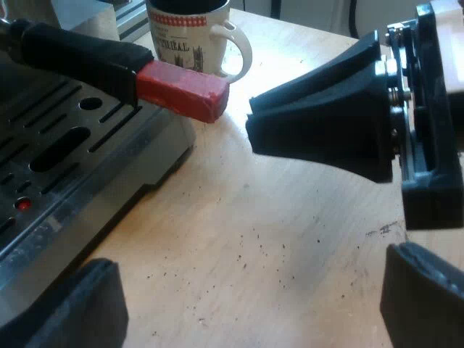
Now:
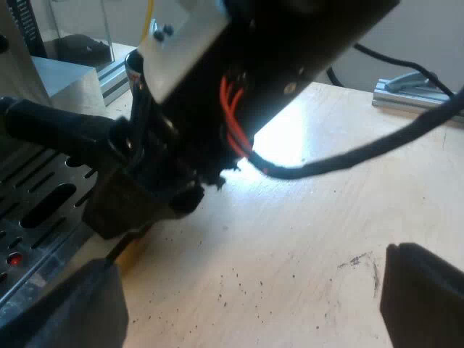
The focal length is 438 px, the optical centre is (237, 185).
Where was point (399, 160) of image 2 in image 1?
hidden
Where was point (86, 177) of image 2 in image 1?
[101, 121]
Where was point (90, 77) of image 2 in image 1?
[108, 14]
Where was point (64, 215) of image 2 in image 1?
[78, 160]
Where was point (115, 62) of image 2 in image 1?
[132, 3]
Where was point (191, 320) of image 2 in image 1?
[209, 279]
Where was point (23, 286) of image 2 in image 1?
[32, 233]
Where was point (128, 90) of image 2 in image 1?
[147, 33]
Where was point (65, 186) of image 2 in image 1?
[78, 130]
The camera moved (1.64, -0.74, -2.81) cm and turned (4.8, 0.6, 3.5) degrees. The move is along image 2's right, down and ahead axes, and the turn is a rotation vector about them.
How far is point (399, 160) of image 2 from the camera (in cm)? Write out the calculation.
Same point in image 1: hidden, so can't triangulate
Depth by eye ~ 49.6 cm
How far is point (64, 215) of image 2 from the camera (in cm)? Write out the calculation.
Same point in image 1: (78, 160)
Lens distortion: small
With the camera's turn undone = (78, 160) rotated by (-4.8, -0.6, -3.5) degrees = (73, 207)
Parallax in x = 73 - 64 = 9 px, too small to triangulate
Depth by eye ~ 35.0 cm
